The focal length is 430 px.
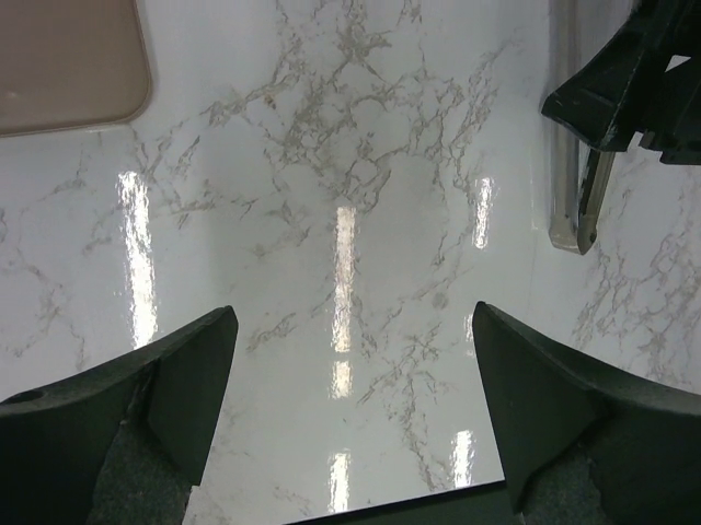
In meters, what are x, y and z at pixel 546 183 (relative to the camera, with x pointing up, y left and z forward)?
(0.061, -0.142, 0.321)

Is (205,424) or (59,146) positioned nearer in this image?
(205,424)

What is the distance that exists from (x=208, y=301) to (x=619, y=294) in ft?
1.095

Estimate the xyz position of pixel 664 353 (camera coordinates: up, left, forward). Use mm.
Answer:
(-85, -290, 400)

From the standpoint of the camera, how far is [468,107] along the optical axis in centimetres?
28.9

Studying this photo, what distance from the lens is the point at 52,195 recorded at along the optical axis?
9.02 inches

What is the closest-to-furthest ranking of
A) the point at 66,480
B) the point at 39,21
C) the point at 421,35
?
the point at 66,480 → the point at 39,21 → the point at 421,35

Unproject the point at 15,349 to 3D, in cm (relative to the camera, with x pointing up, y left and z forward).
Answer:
(-4.8, 19.2, 23.9)

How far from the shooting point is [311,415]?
30.3 centimetres

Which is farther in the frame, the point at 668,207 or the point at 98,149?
the point at 668,207

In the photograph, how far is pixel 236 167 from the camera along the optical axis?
0.254 metres

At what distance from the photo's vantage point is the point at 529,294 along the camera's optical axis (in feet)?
1.109

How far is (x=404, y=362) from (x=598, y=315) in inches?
7.11

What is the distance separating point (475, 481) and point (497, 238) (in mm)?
210

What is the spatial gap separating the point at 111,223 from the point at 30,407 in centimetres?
20.0

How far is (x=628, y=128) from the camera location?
233 mm

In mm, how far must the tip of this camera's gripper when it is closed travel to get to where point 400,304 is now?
160

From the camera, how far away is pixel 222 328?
0.136 metres

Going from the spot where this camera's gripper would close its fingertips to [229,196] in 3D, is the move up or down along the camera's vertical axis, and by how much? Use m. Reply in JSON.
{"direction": "up", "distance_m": 0.059}

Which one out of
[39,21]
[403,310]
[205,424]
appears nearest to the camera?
[205,424]

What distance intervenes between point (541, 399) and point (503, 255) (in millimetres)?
242

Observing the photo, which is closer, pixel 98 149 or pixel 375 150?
pixel 98 149

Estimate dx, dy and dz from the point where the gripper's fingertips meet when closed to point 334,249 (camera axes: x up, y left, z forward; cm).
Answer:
(2.8, 1.3, 13.3)

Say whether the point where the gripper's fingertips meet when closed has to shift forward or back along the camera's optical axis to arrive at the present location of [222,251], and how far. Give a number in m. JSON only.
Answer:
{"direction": "forward", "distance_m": 0.113}

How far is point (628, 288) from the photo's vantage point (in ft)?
1.209

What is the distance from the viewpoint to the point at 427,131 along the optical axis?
0.934 feet

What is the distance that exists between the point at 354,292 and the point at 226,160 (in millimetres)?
118
